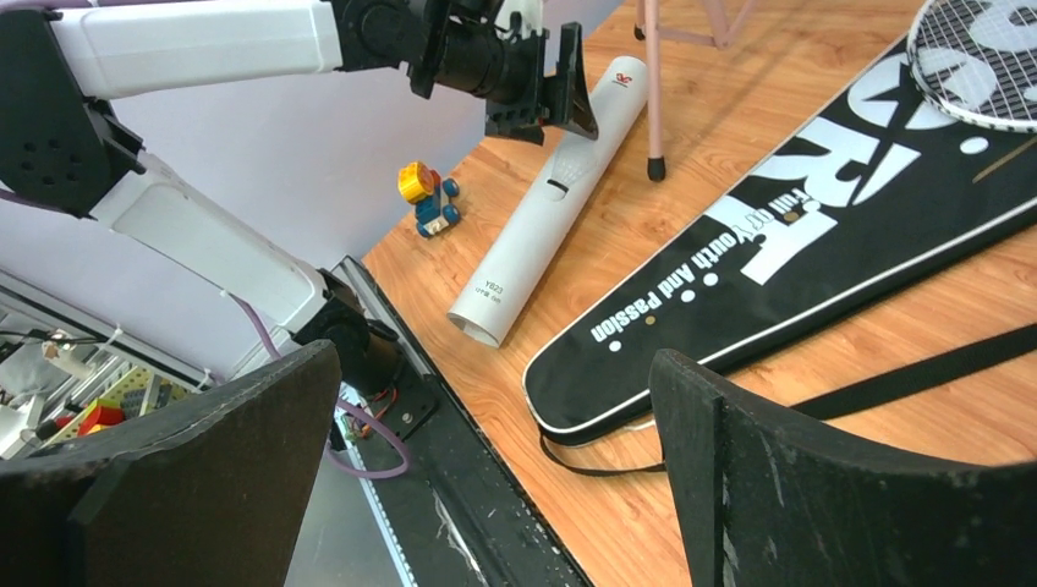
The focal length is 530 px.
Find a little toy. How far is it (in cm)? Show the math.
Location: (437, 214)
Edge pixels: (417, 162), (446, 227)
Size in pixels = sqrt((446 - 417)^2 + (227 - 162)^2) = 71 px
Real size ≈ 10.1 cm
Distance from the camera = focal length * real size / size in pixels = 530 * 10.1 / 71 = 75.4 cm
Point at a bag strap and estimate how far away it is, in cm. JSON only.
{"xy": [974, 357], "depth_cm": 33.5}
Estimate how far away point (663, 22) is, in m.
0.77
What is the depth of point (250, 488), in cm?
10.0
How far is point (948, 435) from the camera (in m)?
0.32
